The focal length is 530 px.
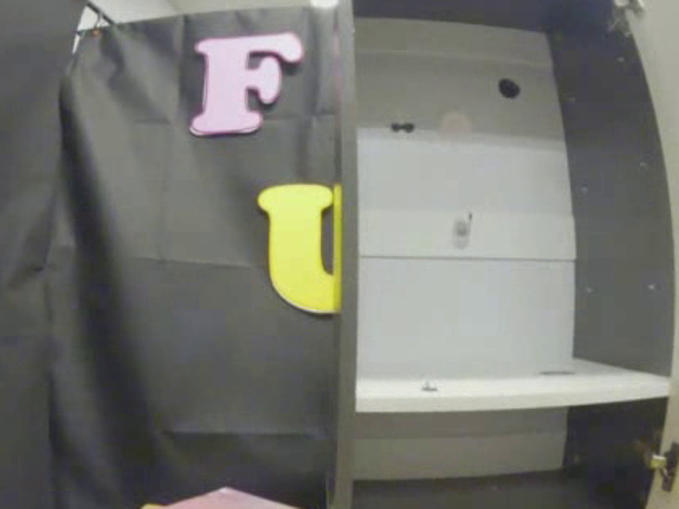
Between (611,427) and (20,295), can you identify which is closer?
(611,427)

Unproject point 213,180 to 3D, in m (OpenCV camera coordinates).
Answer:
(-0.311, -0.211, 1.251)

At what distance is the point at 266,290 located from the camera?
3.846ft

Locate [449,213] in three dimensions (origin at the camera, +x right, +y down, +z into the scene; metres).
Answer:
(0.178, -0.076, 0.817)

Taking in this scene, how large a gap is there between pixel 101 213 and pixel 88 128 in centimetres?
28.3

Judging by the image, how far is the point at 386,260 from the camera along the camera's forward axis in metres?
0.80

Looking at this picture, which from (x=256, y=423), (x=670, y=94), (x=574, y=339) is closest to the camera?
(x=670, y=94)

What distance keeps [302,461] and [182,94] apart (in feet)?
3.64

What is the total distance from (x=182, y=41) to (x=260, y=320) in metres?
0.96

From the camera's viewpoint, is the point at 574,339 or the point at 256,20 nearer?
the point at 574,339

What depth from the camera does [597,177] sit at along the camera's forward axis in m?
0.72

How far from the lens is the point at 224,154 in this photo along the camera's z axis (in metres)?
1.28

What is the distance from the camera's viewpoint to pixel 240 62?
137.5cm

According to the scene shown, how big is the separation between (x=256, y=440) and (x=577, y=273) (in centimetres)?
76.9

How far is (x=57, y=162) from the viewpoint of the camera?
47.55 inches

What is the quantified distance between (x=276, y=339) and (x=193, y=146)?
59.9 cm

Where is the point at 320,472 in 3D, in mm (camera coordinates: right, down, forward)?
(-32, 545, 1052)

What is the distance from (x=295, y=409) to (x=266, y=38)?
3.810 ft

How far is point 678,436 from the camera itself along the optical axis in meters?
0.44

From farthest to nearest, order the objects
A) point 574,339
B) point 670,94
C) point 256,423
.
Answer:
point 256,423
point 574,339
point 670,94

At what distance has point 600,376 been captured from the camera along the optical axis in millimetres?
554

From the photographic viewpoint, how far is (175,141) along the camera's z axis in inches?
50.00

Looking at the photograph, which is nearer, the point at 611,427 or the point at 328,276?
the point at 611,427
